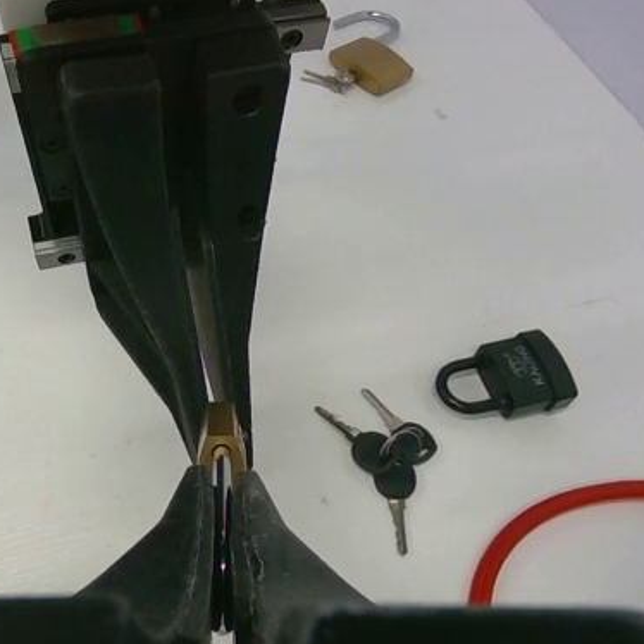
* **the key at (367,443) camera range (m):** 0.423
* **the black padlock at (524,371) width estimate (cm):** 5.4
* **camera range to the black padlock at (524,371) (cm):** 44.6
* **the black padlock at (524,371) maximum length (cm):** 8.7
